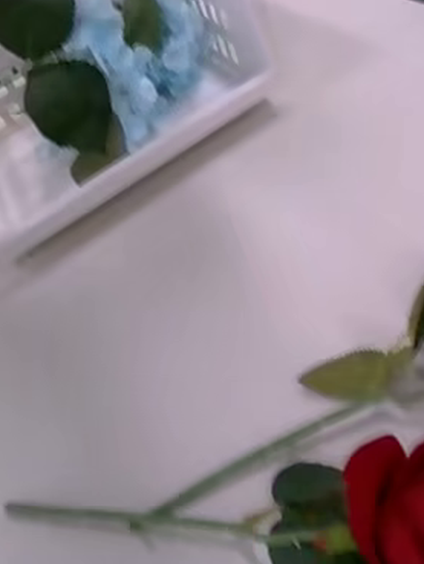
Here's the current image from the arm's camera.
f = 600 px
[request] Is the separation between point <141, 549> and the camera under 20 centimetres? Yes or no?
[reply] No.
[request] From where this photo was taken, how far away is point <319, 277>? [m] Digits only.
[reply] 0.439
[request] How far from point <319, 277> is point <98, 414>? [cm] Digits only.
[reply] 18.4
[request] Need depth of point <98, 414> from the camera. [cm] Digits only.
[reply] 43.4
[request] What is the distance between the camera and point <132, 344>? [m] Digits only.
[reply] 0.463
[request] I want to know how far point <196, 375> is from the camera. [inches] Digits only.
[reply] 16.7
